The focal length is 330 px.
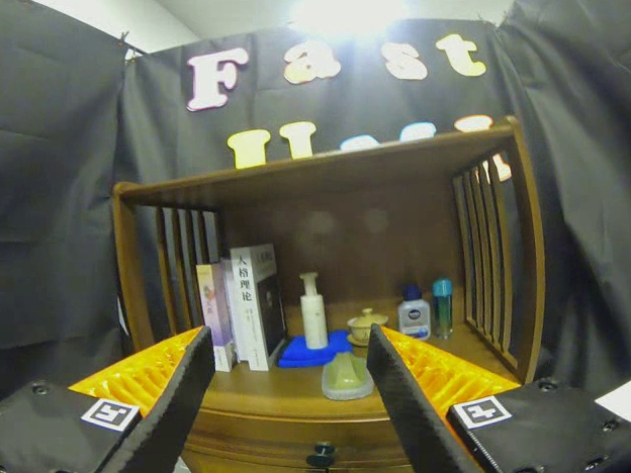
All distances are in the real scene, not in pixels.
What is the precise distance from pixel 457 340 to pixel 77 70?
5.370 ft

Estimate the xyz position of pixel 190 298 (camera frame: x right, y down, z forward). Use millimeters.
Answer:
(-229, 137, 578)

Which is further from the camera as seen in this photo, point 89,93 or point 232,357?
point 89,93

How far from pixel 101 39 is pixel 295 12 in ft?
6.557

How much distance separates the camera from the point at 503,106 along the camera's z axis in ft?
3.937

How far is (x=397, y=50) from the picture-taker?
126.4 cm

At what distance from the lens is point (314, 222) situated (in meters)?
0.722

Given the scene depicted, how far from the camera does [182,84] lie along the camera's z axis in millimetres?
1254

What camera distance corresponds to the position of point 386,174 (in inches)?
20.45

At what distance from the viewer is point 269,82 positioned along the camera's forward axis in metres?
1.255

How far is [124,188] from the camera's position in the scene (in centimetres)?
42.7

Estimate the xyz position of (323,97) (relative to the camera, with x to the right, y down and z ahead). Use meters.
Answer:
(0.036, -0.642, 1.234)

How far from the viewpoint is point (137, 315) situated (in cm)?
42.1

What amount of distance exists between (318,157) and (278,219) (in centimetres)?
37.9

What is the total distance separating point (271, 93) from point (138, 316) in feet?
3.805

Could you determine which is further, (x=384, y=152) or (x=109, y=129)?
(x=109, y=129)

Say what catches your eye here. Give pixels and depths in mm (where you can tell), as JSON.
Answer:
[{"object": "small lidded cup", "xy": [365, 322]}, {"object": "white pump bottle", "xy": [312, 312], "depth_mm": 623}, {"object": "closed drawer", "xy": [260, 441], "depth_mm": 382}]

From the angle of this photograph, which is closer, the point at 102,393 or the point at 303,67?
the point at 102,393
